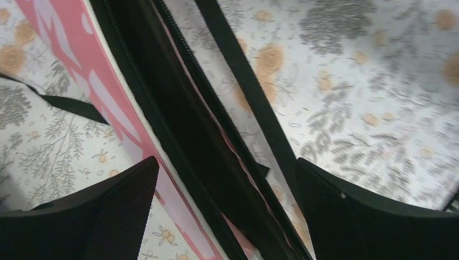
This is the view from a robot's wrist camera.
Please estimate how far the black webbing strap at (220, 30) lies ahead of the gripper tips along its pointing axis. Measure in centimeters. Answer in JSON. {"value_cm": 18}
